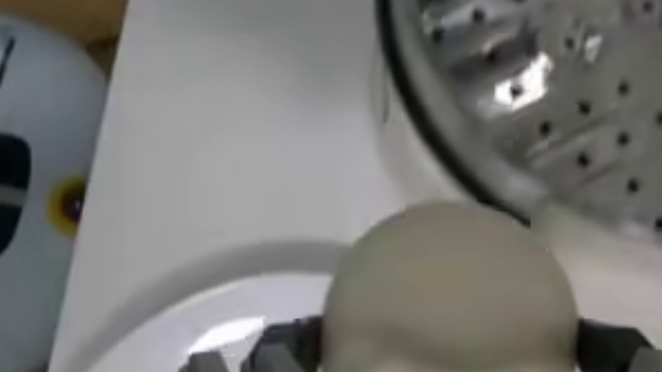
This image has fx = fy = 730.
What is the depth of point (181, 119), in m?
0.498
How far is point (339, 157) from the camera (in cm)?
50.1
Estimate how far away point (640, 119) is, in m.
0.377
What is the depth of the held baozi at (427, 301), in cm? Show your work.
Physical size ≈ 7.7 cm
Endpoints: (326, 301), (573, 301)
Size in pixels = 573 - 326 = 247 px
Depth = focal length * physical size / size in pixels = 730 * 7.7 / 247 = 22.8 cm
